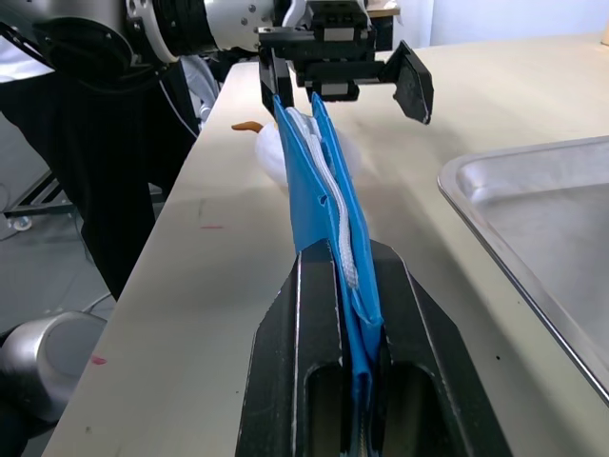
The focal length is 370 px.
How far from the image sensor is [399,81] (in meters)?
0.241

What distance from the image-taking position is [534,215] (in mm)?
244

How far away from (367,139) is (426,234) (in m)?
0.155

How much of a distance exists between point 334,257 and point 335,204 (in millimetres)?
19

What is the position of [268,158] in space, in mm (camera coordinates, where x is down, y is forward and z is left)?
(-50, 277, 27)

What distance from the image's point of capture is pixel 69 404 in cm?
16.6

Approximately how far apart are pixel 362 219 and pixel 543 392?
0.407ft

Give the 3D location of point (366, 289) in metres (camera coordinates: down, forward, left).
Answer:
(0.011, 0.067, -0.011)

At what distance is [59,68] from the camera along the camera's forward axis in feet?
0.908

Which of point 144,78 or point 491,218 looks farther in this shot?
point 144,78

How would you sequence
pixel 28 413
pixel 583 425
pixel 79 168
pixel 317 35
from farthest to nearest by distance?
pixel 79 168
pixel 28 413
pixel 317 35
pixel 583 425

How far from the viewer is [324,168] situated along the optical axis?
0.362 ft

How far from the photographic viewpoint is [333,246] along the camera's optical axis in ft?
0.264

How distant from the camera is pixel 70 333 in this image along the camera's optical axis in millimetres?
338

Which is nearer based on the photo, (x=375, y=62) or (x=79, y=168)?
(x=375, y=62)

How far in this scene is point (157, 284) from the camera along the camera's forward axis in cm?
22.2

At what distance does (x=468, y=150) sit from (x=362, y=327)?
0.313 m

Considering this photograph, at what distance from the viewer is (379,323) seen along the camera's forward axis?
6.2 centimetres

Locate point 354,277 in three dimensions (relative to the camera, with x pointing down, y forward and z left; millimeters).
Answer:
(10, 70, -9)

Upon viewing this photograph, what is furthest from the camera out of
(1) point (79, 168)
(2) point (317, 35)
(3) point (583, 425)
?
(1) point (79, 168)

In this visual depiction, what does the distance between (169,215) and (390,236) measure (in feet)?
0.539

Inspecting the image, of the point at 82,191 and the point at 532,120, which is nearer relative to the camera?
the point at 532,120

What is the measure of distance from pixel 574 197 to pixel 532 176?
0.031 metres
